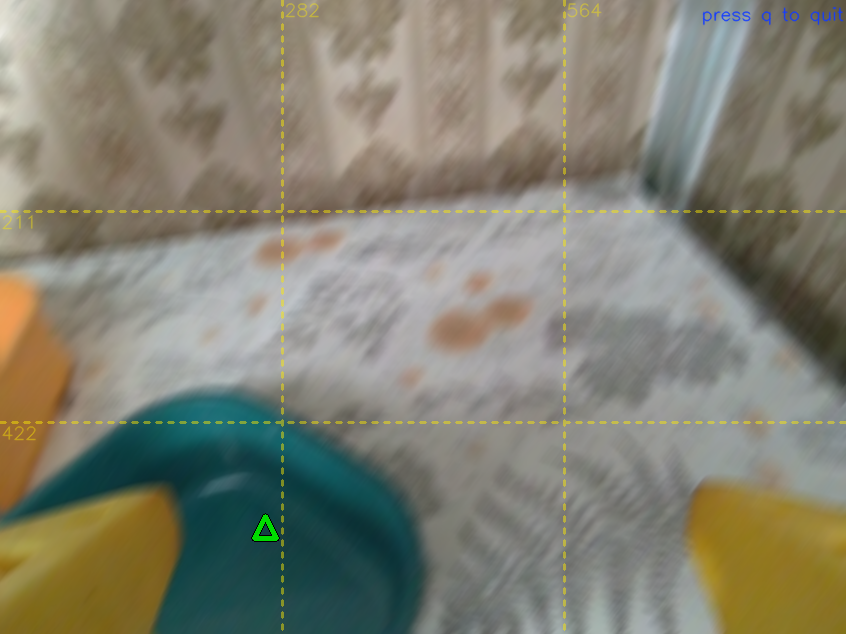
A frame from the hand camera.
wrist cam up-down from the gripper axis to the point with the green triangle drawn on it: Down: 13.8 cm
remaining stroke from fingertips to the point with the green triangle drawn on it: 12.4 cm
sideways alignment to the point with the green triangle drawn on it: Left: 8.3 cm
